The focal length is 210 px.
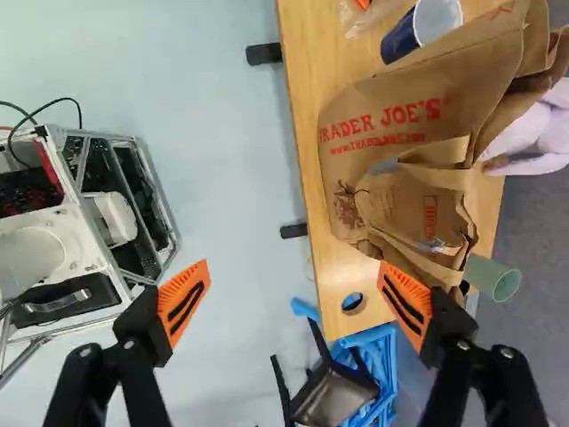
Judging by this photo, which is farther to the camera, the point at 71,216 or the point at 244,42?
the point at 244,42

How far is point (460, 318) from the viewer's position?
84 millimetres

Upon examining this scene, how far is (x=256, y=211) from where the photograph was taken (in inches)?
44.85

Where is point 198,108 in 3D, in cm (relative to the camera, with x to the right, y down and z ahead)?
(-41.6, -50.4, 94.5)

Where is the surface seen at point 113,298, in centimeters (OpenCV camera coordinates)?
(-53.6, 23.0, 63.0)

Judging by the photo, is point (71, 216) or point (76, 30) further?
point (76, 30)

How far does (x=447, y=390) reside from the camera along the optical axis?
6.1cm

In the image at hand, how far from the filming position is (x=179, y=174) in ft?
3.311

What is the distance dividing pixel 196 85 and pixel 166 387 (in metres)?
1.773

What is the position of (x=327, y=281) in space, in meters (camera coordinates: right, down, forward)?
(0.097, 0.162, 0.578)

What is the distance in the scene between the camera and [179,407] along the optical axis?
142.6 centimetres

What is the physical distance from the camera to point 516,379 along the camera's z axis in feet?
0.210

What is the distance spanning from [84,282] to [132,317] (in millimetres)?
742

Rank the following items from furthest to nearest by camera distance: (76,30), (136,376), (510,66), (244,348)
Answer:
(244,348), (76,30), (510,66), (136,376)

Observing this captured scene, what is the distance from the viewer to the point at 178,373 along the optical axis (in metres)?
1.342

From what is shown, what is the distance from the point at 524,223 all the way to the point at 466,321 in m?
0.800

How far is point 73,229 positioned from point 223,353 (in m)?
1.208

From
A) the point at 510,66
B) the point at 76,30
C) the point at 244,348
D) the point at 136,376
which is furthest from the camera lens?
the point at 244,348

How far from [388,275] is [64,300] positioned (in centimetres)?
87.6

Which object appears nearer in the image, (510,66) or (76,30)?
(510,66)

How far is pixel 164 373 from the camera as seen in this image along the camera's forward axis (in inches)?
52.35

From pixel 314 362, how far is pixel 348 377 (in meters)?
0.520

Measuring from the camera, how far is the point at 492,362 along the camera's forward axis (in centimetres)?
7.2
